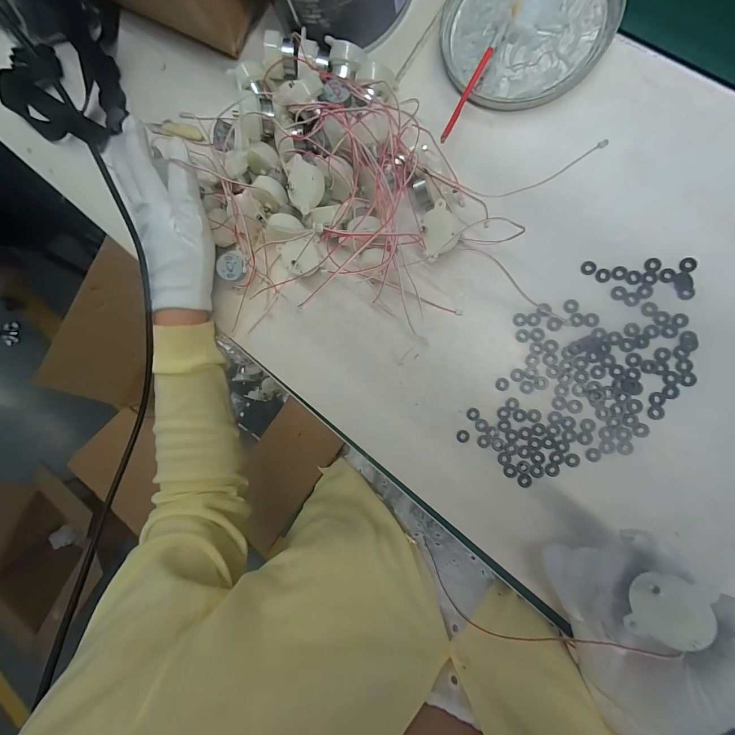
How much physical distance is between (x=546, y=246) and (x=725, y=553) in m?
0.260

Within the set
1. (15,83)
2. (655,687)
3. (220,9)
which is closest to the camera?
(655,687)

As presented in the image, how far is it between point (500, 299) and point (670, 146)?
15.9cm

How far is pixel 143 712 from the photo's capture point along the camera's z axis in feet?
0.515

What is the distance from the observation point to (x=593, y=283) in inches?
10.32

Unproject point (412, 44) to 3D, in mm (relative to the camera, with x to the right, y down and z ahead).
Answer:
(39, -282, 293)

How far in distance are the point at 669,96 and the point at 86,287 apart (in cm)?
75.0

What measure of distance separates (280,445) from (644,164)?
0.559 meters

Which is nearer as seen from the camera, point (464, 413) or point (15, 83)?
point (464, 413)

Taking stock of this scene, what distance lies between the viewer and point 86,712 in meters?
0.154

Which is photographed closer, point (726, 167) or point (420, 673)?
point (420, 673)

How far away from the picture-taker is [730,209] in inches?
9.47

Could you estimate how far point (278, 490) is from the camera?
543 millimetres

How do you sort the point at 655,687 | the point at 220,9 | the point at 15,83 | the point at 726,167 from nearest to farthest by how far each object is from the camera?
the point at 655,687 → the point at 726,167 → the point at 220,9 → the point at 15,83

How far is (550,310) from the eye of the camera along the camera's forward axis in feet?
0.883

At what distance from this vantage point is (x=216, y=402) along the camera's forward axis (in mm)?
333

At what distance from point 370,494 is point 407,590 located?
0.121 meters

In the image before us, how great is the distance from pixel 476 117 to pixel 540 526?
338 millimetres

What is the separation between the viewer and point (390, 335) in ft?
0.985

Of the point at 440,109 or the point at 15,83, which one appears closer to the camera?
the point at 440,109

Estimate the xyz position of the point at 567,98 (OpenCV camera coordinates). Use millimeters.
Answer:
(161, -216, 268)

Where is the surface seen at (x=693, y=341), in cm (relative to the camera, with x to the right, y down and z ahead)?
(23.7, -1.9, 24.4)

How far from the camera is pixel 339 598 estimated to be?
0.688ft
